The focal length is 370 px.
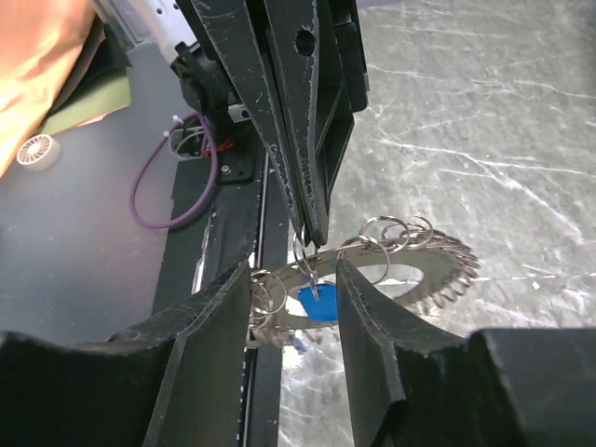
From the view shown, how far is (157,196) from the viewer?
19.73 inches

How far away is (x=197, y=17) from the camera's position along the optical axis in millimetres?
151

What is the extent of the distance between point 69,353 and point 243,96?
4.98 inches

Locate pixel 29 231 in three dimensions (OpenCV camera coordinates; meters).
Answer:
(-0.394, 0.014, 0.517)

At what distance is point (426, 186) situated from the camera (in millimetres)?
436

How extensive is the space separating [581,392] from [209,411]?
0.258 ft

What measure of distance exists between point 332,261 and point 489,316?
0.26 m

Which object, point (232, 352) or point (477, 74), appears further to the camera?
point (477, 74)

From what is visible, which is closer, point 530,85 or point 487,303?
point 487,303

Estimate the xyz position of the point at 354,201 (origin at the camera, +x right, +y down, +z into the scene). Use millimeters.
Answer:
(60, -24, 445)

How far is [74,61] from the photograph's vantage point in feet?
2.23

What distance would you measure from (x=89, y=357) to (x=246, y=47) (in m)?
0.13

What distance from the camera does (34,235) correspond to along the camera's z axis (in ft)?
1.68

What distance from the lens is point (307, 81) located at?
0.468 feet

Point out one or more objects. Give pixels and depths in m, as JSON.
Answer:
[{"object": "blue key", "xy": [318, 304], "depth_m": 0.178}]

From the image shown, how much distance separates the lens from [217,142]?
511 millimetres

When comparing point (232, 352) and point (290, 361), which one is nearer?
point (232, 352)

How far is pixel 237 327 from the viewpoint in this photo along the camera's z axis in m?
0.12
